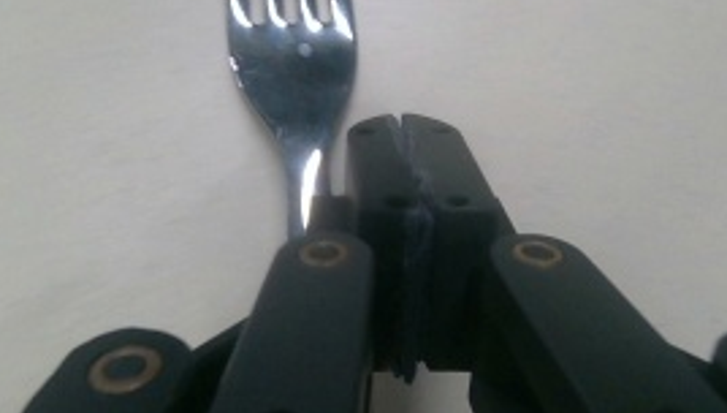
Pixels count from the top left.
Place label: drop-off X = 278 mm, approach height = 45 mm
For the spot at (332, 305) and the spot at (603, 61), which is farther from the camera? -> the spot at (603, 61)
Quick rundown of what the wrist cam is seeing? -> A dark gripper with its two fingers together comes in from the bottom of the frame, over a plain off-white surface. A shiny metal fork lies just left of the fingertips, with its tines pointing up and cut off by the top edge.
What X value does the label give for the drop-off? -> The label gives a drop-off X of 278 mm.
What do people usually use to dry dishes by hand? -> A tea towel
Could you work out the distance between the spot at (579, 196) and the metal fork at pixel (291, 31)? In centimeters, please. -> 6.6 cm
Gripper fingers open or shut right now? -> Shut
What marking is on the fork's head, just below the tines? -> A small pale round spot
